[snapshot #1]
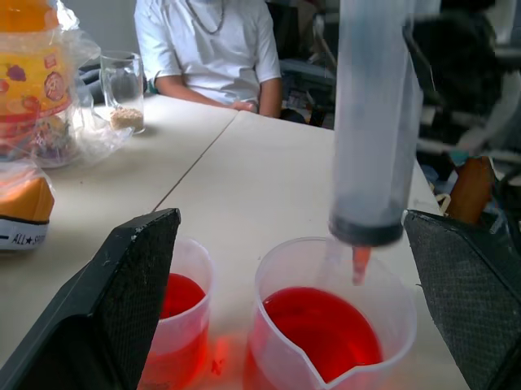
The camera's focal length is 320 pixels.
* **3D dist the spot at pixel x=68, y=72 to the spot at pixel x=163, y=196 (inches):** 7.7
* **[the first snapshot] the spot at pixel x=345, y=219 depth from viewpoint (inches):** 6.4
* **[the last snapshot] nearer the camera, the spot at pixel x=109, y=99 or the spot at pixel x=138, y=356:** spot at pixel x=138, y=356
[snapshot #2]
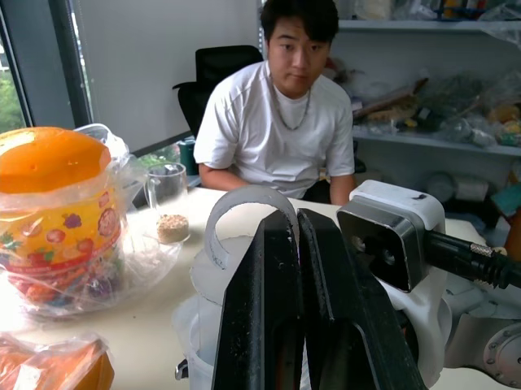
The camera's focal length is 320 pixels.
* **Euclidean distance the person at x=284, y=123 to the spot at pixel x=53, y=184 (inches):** 27.3
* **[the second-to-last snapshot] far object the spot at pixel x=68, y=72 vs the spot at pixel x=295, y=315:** spot at pixel x=68, y=72
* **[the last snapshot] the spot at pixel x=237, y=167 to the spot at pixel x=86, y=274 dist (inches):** 26.9
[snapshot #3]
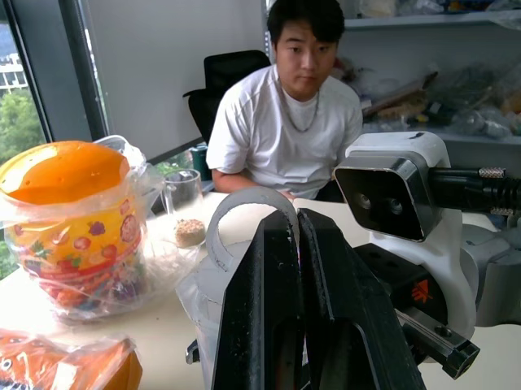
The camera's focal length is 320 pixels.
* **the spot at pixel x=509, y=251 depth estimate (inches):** 7.1
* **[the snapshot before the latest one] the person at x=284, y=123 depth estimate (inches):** 36.4
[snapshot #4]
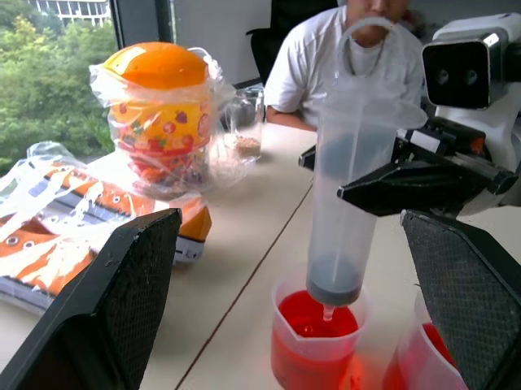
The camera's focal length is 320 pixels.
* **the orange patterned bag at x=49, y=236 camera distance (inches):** 13.1
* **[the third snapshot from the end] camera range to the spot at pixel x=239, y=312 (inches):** 2.4
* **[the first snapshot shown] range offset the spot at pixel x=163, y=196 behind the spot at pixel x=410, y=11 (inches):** 11.4
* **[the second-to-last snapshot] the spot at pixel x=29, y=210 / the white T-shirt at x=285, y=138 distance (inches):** 28.1
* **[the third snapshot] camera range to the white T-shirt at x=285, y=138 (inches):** 36.9
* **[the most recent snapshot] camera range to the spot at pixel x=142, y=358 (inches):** 2.8
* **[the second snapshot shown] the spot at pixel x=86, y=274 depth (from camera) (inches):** 14.4
